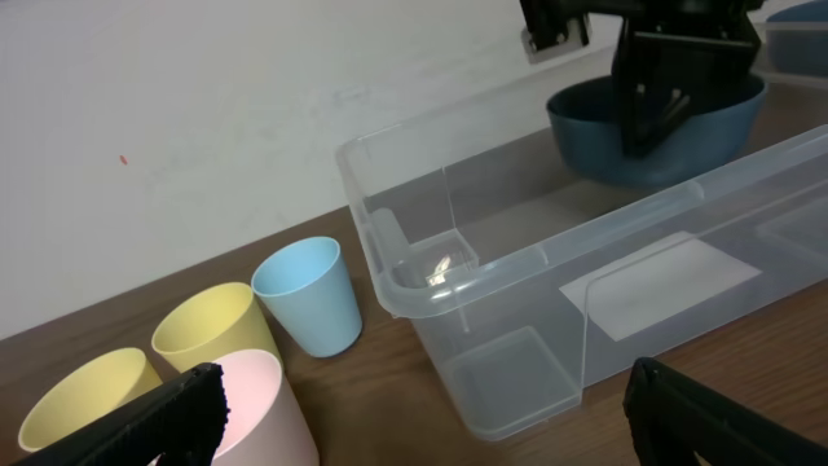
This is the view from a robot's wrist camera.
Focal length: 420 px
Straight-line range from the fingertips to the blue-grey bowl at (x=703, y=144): 0.298 m.
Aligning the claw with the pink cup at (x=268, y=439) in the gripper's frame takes 0.077 m left and 0.121 m down.
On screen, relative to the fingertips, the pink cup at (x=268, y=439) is lower.
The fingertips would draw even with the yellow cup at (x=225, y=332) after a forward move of 0.162 m.
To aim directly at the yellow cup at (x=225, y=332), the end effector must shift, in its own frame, down.
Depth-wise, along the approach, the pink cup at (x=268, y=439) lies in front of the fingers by 0.078 m.
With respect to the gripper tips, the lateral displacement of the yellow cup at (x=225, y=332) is 0.134 m left.
